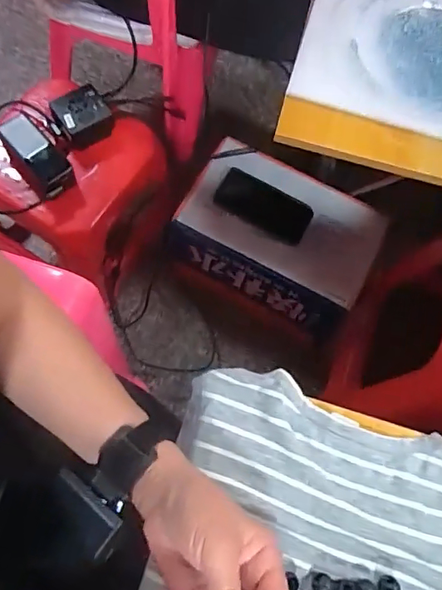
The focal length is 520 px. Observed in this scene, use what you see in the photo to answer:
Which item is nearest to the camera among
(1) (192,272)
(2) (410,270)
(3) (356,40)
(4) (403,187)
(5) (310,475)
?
(5) (310,475)

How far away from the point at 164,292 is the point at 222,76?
562mm

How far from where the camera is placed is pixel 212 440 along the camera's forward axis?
43.3cm

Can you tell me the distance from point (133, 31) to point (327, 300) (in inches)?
20.85

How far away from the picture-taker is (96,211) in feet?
2.602

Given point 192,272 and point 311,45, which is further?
point 192,272

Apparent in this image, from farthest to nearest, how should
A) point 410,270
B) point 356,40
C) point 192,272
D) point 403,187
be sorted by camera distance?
1. point 192,272
2. point 403,187
3. point 410,270
4. point 356,40

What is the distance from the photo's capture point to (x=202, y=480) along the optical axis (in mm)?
392

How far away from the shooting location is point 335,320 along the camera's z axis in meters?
0.897

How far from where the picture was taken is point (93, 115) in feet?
2.523

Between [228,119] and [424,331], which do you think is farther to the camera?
[228,119]

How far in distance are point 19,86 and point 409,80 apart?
0.881m

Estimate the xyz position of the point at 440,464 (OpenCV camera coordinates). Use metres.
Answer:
(0.178, 0.136, 0.441)

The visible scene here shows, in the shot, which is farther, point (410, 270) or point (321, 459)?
point (410, 270)

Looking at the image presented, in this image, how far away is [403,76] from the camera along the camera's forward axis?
60.4 cm

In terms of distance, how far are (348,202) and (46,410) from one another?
665 millimetres

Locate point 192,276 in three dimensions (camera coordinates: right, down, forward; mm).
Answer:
(-57, -38, 1007)

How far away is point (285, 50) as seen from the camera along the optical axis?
0.787 m

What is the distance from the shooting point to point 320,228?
0.888 m

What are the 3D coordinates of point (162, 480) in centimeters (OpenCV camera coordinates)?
(-4.3, 13.5, 38.6)

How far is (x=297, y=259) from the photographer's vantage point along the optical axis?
86.0 centimetres

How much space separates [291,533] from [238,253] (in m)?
0.513

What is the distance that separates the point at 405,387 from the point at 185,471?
39.5cm
